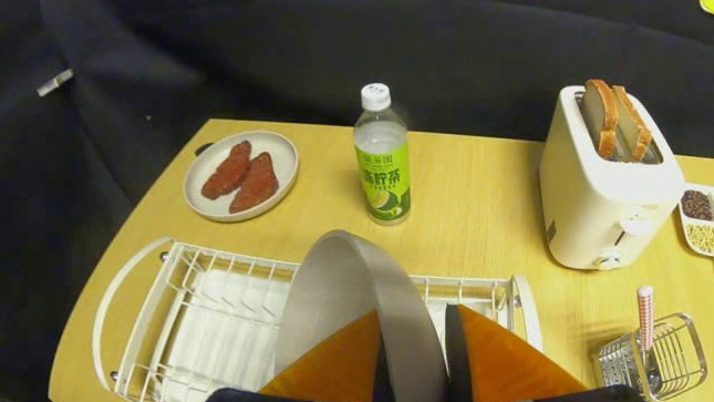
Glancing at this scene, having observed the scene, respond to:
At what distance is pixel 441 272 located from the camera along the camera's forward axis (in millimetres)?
424

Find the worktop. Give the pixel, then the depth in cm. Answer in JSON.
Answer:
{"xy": [485, 208], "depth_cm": 47.7}

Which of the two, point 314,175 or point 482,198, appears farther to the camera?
point 314,175

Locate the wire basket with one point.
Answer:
[664, 358]

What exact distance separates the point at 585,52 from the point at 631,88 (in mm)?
138

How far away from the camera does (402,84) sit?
23.66 inches

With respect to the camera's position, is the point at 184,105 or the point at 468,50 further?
the point at 184,105

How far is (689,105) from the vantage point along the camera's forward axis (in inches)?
18.88

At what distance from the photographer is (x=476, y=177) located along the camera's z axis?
1.697 feet

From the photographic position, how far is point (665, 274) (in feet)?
1.111

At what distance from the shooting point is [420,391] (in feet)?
0.304

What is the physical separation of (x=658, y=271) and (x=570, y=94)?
0.982 feet

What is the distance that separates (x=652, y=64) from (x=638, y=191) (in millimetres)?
413

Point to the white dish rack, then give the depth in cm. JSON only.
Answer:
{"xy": [197, 319], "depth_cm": 41.0}

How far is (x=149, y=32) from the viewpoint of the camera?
0.596m

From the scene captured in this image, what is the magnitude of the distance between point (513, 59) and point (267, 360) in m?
0.612

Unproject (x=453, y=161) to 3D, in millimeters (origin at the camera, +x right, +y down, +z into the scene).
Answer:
(150, -71, 550)

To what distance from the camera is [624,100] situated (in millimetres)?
321

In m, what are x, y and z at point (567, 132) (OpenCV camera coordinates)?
(0.233, -0.086, 0.349)

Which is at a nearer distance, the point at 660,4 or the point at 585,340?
the point at 585,340
